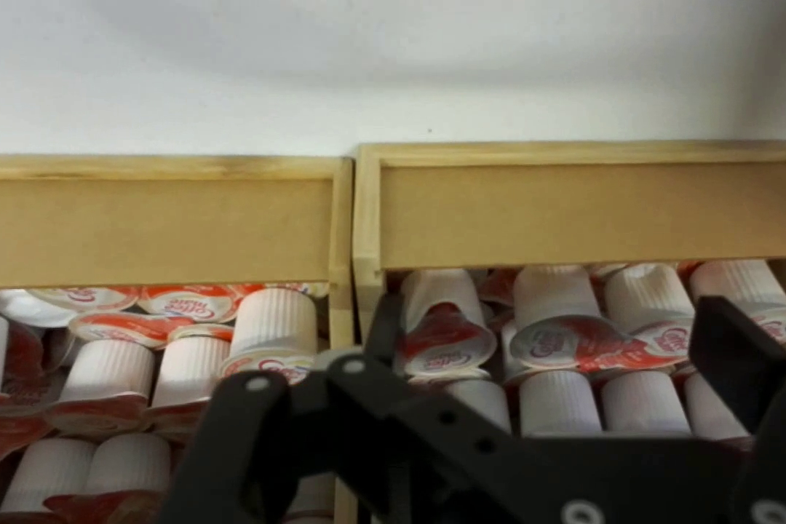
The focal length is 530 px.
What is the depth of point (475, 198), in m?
0.170
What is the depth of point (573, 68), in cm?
16.4
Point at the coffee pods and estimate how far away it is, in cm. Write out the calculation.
Location: (559, 399)
Edge pixels: (519, 403), (595, 403)
Size in pixels = 595 - 519 = 76 px
True size ~ 2.7 cm
Depth = focal length * true size / size in pixels = 530 * 2.7 / 76 = 18.8 cm
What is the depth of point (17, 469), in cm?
20.6
